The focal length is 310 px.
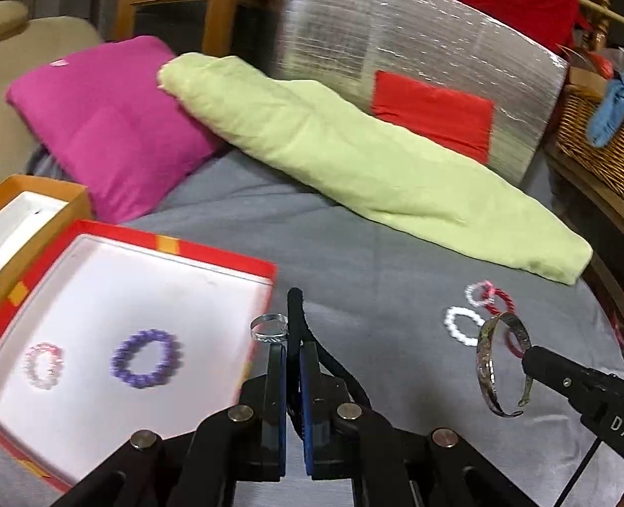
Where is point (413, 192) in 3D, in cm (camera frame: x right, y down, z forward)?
(16.4, -9.9, 47.5)

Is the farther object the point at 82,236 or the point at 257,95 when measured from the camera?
the point at 257,95

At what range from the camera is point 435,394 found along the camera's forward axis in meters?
0.271

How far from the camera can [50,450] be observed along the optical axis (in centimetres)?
14.2

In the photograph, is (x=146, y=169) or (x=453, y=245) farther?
(x=453, y=245)

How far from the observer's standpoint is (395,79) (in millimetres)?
863

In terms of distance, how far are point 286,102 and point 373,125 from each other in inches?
10.77

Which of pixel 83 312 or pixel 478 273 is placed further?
pixel 478 273

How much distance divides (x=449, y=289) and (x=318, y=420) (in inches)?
15.13

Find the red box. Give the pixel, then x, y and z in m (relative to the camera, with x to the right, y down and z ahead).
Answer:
[206, 257], at (-0.112, 0.003, 0.318)

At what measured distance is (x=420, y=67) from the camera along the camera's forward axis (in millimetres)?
842

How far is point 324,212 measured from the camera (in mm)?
485

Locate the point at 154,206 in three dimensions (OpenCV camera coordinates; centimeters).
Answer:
(-22.5, -7.0, 40.3)

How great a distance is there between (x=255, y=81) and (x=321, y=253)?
30.9 centimetres

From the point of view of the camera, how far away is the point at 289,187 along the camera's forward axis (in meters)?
0.514

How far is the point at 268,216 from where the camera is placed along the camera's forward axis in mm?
440

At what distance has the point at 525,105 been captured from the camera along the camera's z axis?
797 millimetres

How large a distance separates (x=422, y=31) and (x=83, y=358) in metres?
1.135
